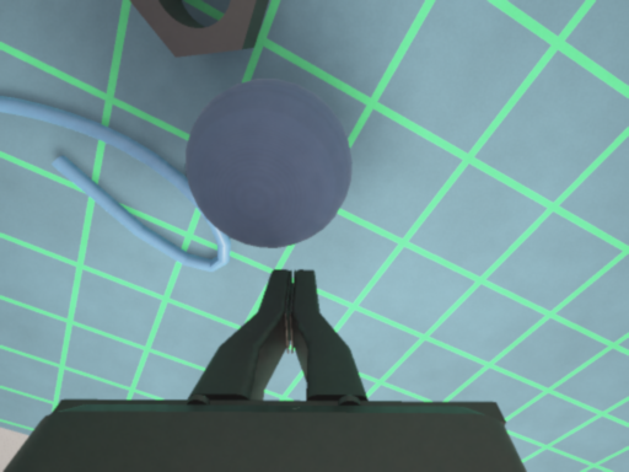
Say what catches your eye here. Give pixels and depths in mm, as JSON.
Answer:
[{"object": "ball", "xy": [268, 162], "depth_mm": 91}]

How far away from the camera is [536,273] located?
0.170 m

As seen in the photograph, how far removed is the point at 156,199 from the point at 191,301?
0.063 metres

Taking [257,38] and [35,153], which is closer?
[257,38]

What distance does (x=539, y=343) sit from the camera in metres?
0.195

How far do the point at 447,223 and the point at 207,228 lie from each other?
0.116 m

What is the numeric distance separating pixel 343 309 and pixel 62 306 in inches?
6.49

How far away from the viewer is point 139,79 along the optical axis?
133mm

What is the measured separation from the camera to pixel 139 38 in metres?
0.126

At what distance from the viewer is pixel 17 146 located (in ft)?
0.492

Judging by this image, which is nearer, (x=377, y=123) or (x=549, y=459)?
(x=377, y=123)

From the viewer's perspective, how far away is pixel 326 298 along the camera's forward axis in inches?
7.30

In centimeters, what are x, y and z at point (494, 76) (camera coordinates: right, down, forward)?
(6.7, -6.0, 12.7)

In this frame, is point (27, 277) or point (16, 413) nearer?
point (27, 277)

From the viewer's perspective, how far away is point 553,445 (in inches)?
9.66

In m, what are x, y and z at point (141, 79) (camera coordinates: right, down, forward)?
(-0.068, -0.062, 0.133)

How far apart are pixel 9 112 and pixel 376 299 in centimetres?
18.5

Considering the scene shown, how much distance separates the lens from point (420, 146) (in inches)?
5.56
